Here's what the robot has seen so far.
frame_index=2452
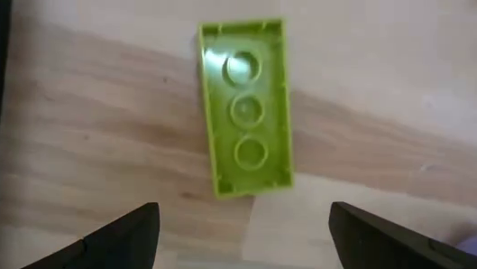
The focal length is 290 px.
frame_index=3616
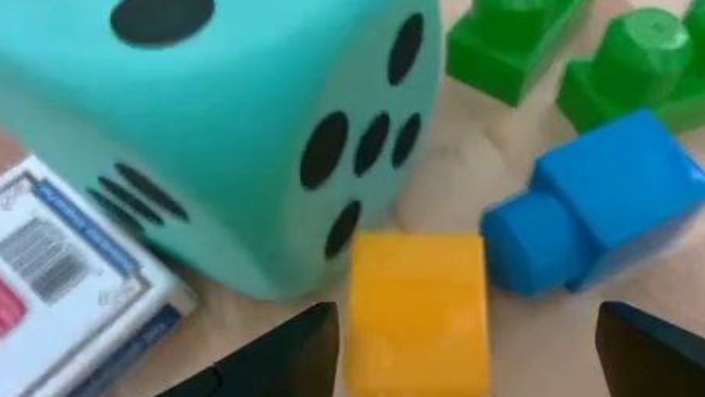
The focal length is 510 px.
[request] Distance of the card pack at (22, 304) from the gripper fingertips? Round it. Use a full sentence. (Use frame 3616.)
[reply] The gap between the jaw tips and the card pack at (22, 304) is about 11 centimetres.
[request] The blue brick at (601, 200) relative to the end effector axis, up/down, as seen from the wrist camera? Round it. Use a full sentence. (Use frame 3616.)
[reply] Seen from the wrist camera, the blue brick at (601, 200) sits off the gripper axis vertically, at 2 centimetres up.
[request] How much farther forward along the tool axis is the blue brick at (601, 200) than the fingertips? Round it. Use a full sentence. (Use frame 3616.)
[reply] Counting only the direction the gripper points, the blue brick at (601, 200) is ahead of the jaw tips by 3 centimetres.
